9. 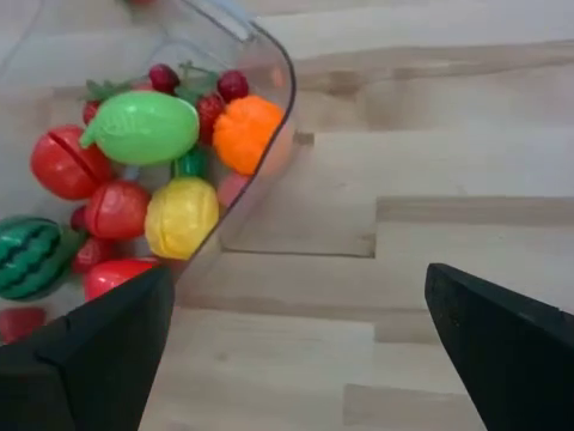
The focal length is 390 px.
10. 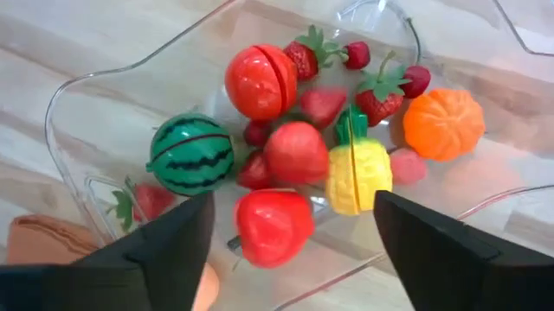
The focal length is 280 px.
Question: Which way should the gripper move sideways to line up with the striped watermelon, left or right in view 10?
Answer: Left

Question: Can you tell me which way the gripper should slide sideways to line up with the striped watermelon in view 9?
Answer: Left

